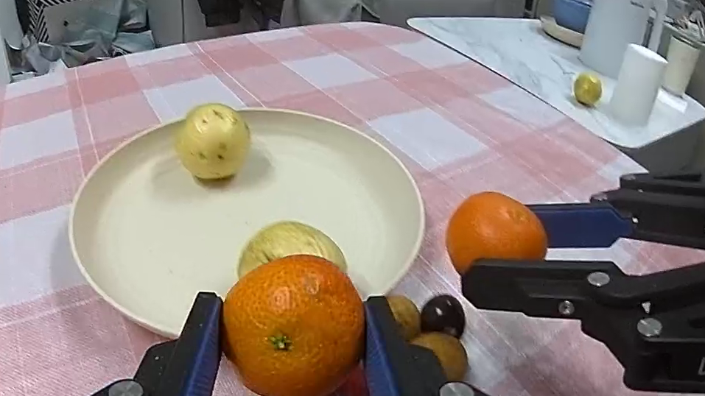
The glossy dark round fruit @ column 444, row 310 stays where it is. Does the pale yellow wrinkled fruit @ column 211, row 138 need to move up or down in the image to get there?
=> Down.
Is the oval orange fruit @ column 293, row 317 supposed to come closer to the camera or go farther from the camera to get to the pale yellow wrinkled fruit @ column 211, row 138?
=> Farther.
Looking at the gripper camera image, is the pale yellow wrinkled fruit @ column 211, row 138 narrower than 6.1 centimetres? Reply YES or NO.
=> YES.
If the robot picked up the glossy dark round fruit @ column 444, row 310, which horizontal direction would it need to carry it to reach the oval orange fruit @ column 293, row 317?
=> Left.
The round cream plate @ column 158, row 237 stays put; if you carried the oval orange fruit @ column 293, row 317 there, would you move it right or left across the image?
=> Left.
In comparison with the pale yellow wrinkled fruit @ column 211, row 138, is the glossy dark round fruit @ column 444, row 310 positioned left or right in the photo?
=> Right.
